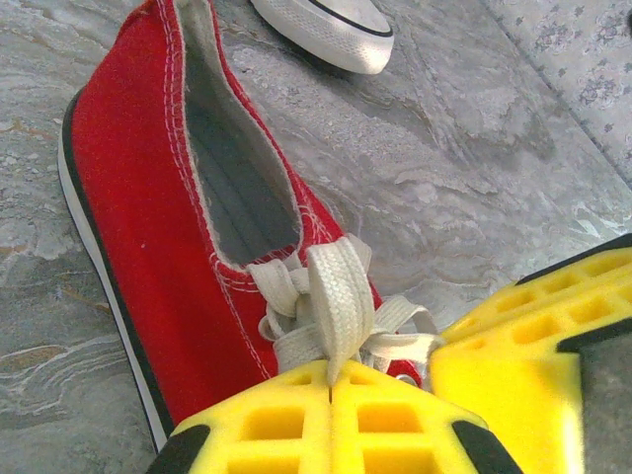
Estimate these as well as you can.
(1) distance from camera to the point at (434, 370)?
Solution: About 9.9 cm.
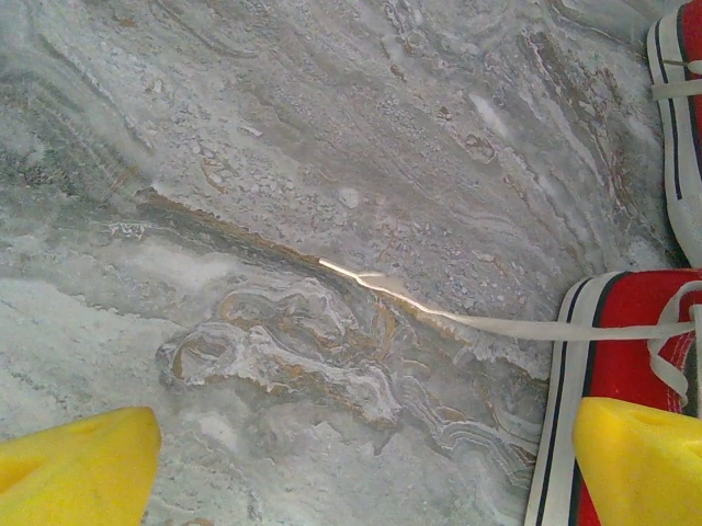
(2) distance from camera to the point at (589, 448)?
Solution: About 8.8 cm.
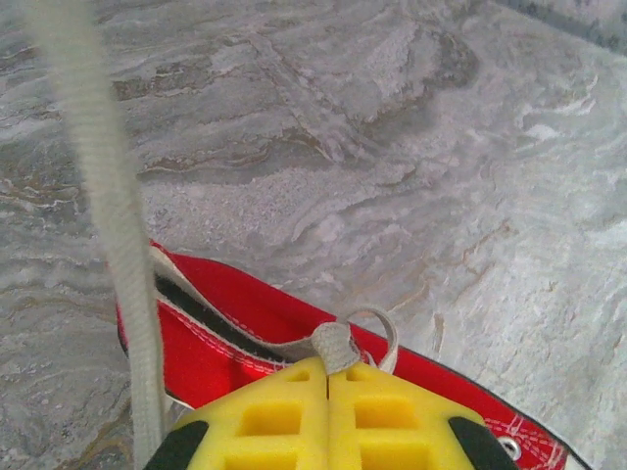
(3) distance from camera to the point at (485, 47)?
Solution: About 42.7 cm.
